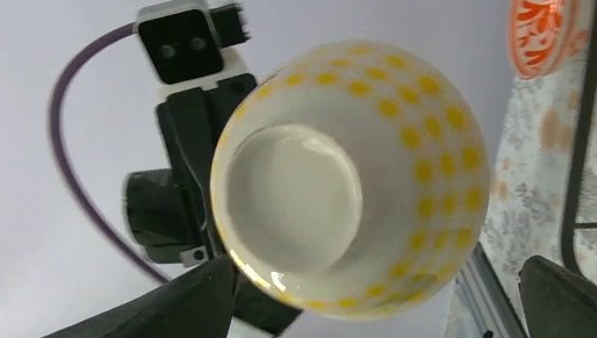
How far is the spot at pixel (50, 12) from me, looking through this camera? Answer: 25.6 in
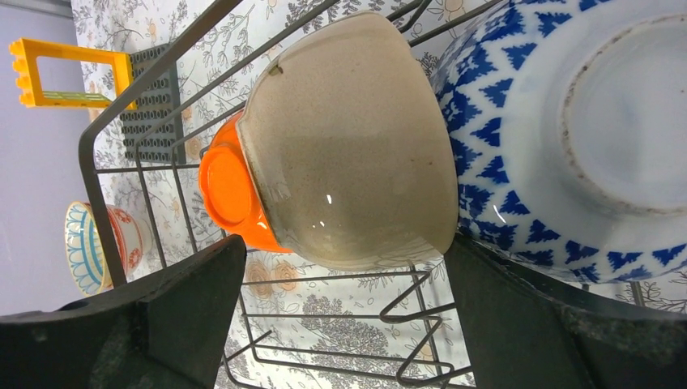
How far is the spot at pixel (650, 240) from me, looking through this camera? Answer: 3.8 in
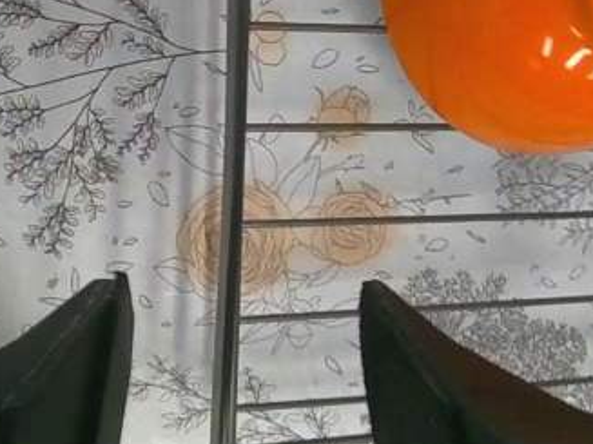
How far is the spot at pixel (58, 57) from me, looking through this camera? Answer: 9.3 in
